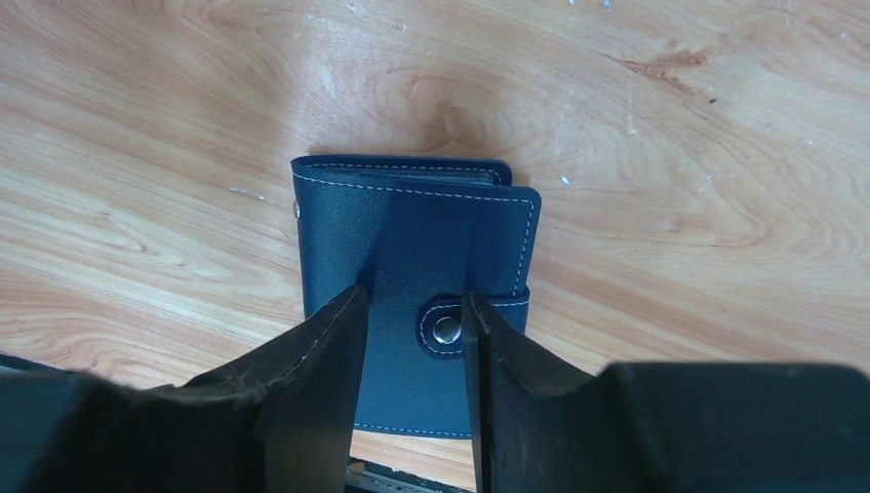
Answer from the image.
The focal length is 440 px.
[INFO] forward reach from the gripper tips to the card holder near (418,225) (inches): 0.5
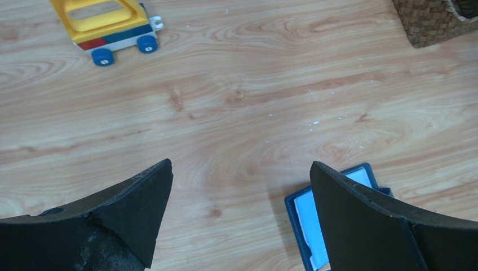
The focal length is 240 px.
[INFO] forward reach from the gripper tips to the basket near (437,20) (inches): 10.4
